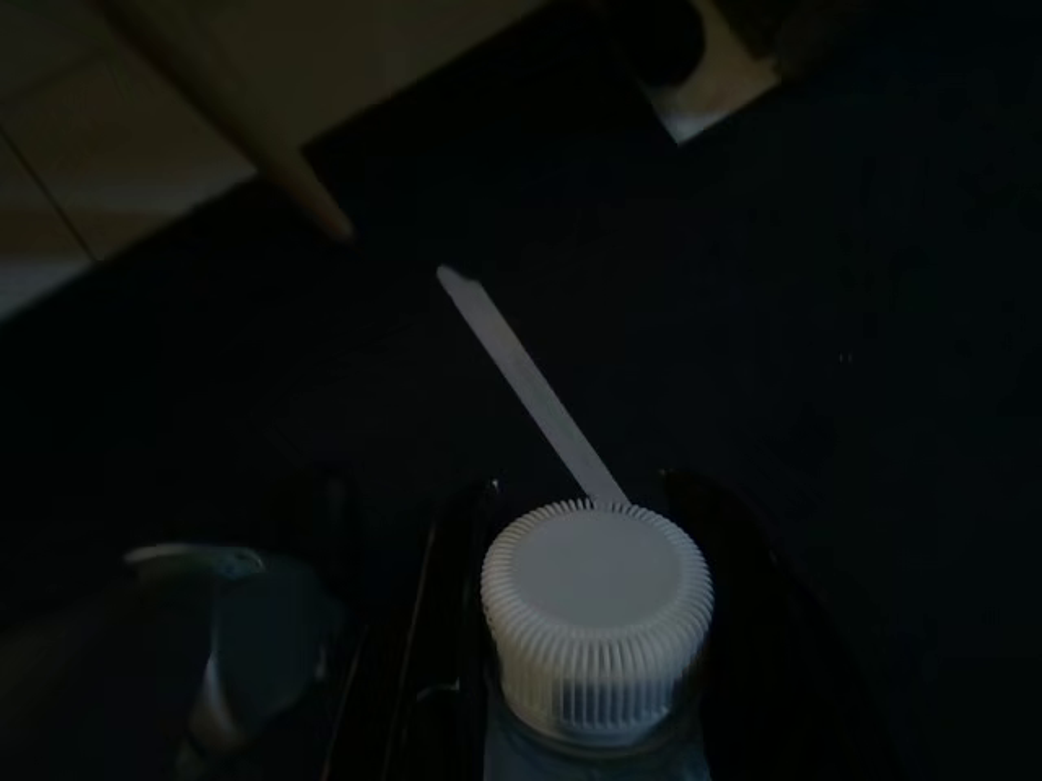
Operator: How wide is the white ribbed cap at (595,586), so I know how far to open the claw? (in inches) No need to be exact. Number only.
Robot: 1
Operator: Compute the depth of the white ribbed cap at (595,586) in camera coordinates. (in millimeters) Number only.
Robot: 71
